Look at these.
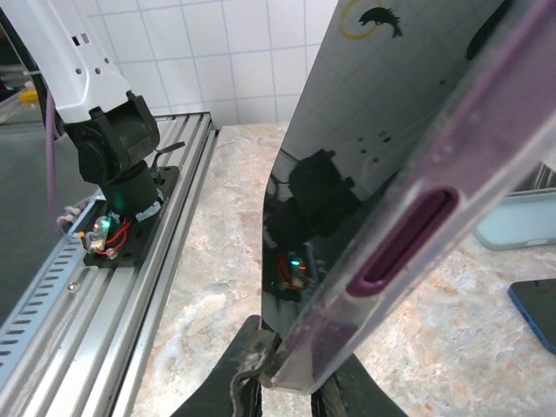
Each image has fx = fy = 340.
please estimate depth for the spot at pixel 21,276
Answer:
approximately 385 millimetres
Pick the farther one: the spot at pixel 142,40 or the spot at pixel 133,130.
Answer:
the spot at pixel 142,40
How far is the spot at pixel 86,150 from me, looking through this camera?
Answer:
approximately 350 millimetres
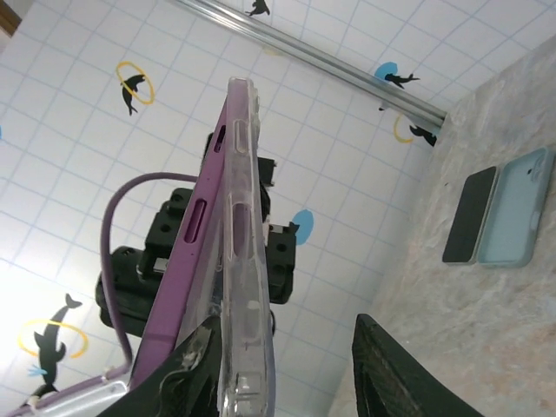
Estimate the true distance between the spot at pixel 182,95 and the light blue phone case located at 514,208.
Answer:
approximately 671 millimetres
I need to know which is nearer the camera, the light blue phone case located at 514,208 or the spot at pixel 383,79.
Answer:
the light blue phone case located at 514,208
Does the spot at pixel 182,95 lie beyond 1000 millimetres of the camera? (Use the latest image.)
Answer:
no
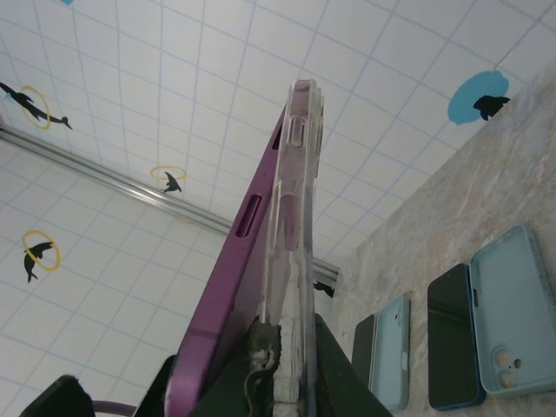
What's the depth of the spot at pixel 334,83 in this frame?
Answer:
approximately 528 millimetres
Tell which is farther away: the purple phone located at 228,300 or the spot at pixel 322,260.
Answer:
the spot at pixel 322,260
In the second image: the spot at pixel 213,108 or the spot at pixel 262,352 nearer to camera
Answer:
the spot at pixel 262,352
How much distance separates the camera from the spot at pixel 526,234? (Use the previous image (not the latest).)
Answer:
approximately 373 millimetres
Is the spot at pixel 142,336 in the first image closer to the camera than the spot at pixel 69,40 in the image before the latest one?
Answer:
yes
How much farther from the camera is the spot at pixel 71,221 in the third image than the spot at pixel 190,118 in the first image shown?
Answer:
117 millimetres
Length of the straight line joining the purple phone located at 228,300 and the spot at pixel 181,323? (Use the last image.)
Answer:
approximately 751 millimetres
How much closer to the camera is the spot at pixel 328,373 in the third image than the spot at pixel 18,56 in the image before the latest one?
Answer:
670 millimetres
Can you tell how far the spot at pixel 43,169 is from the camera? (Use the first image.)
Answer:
approximately 577 millimetres
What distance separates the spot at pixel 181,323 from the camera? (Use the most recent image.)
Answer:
approximately 761 millimetres
